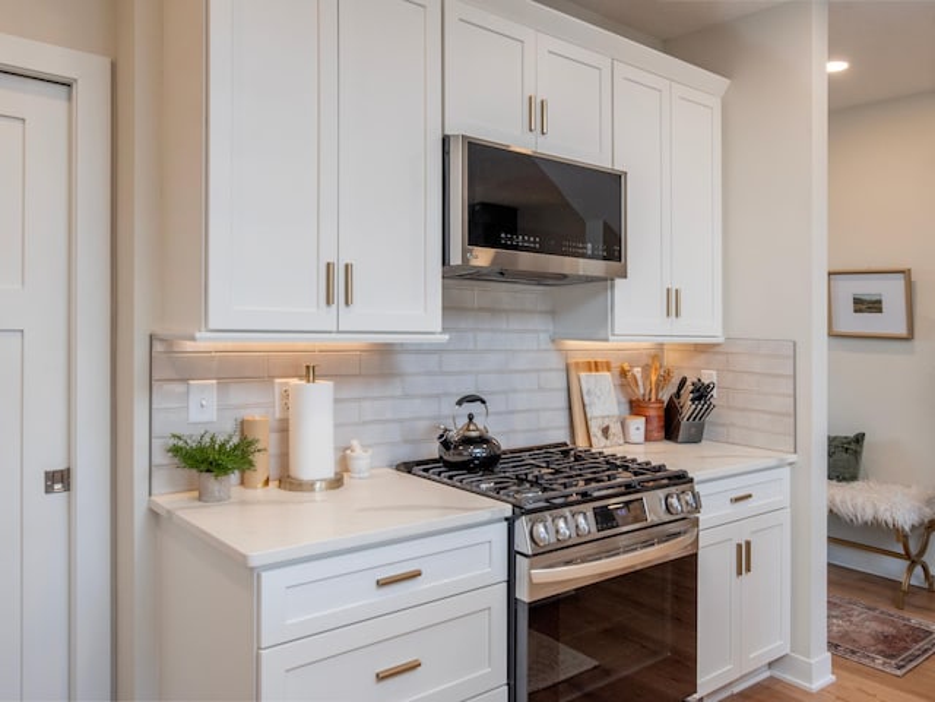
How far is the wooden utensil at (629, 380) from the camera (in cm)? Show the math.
Endpoints: (627, 363), (629, 399)
Actual size ≈ 15.8 cm
Apparent size = sqrt((629 - 627)^2 + (399 - 363)^2) = 36 px
Focal length ≈ 710 px
Distance from the camera = focal length * actual size / apparent size = 710 * 15.8 / 36 = 311.6 cm
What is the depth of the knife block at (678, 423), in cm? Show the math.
Endpoints: (673, 398), (673, 442)
Actual size ≈ 18.6 cm
Apparent size = 442 - 398 = 44 px
Distance from the camera = focal length * actual size / apparent size = 710 * 18.6 / 44 = 300.1 cm
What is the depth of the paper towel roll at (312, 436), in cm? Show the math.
Endpoints: (313, 382), (312, 480)
Actual size ≈ 28.1 cm
Apparent size = sqrt((313 - 312)^2 + (480 - 382)^2) = 98 px
Distance from the camera = focal length * actual size / apparent size = 710 * 28.1 / 98 = 203.6 cm
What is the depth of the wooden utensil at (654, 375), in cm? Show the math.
Endpoints: (655, 355), (653, 400)
Actual size ≈ 19.6 cm
Apparent size = sqrt((655 - 653)^2 + (400 - 355)^2) = 45 px
Distance from the camera = focal length * actual size / apparent size = 710 * 19.6 / 45 = 309.2 cm
